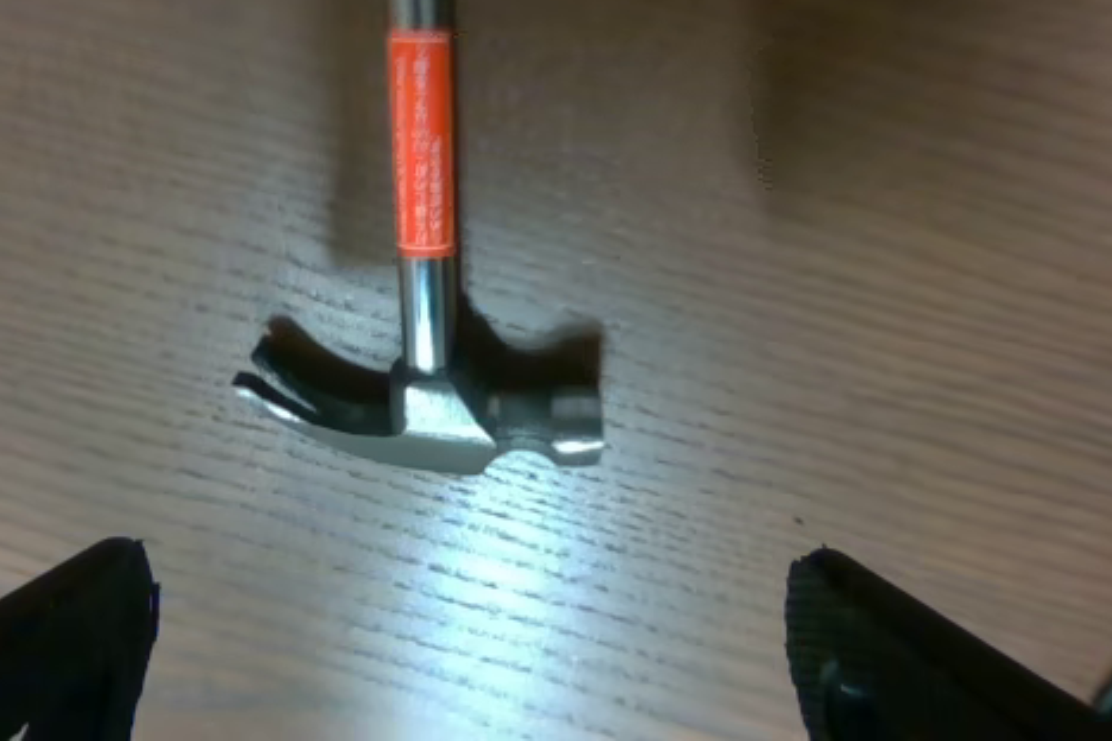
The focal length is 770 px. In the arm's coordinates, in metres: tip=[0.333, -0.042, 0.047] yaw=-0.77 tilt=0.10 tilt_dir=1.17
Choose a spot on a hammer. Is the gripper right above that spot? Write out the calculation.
Hammer: pixel (471, 400)
Going straight down, the gripper lands at: (478, 420)
Error right in the picture ≈ -0.001 m
Error up in the picture ≈ 0.003 m
Picture right, in the arm's axes = (cos(yaw), sin(yaw)) = (cos(-0.77), sin(-0.77)) = (0.718, -0.696)
Picture up, in the arm's axes = (-sin(yaw), cos(yaw)) = (0.696, 0.718)
Move = error right * picture right + error up * picture up = -0.001 * (0.718, -0.696) + 0.003 * (0.696, 0.718) = (0.001, 0.003) m
Target = tip + move = (0.333, -0.042) + (0.001, 0.003) = (0.334, -0.039) m
Length of the move = sqrt(0.001^2 + 0.003^2) = 0.003 m
Lined up (within 0.02 m)? 0.003 < 0.02, so yes
